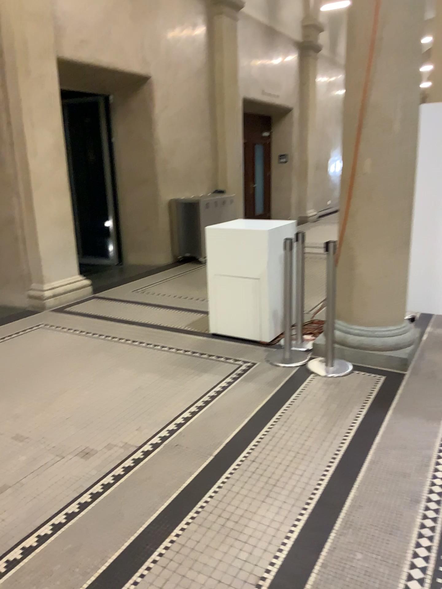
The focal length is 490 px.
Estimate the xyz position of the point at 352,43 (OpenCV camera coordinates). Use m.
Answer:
(0.93, -1.72, 3.46)

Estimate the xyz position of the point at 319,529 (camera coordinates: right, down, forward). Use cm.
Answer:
(42, 101, 205)

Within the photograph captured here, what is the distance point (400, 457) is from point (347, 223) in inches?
66.9

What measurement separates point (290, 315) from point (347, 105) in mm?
1757

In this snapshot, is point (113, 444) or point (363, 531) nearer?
point (363, 531)

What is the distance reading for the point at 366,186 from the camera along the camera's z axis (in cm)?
347

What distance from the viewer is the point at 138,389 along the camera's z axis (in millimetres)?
3377

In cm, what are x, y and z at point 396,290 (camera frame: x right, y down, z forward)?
(132, 1, 367)

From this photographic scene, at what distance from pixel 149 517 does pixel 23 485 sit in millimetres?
699

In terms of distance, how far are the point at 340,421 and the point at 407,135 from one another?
6.53 feet

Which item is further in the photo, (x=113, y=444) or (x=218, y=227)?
(x=218, y=227)

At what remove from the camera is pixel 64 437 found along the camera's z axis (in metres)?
2.80

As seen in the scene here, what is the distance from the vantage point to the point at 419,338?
3.88 metres

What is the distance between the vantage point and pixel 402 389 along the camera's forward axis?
324 cm

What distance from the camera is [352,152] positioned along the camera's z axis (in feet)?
11.5

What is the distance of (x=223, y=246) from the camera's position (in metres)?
4.23

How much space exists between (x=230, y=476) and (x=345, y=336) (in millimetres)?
1701

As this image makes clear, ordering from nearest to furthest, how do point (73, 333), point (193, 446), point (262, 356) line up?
point (193, 446) < point (262, 356) < point (73, 333)

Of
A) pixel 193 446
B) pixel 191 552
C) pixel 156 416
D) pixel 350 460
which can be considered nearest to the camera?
pixel 191 552

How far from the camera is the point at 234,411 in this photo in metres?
3.04

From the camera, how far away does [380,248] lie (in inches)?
141

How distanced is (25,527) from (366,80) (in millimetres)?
3303

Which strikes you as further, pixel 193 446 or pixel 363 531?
pixel 193 446
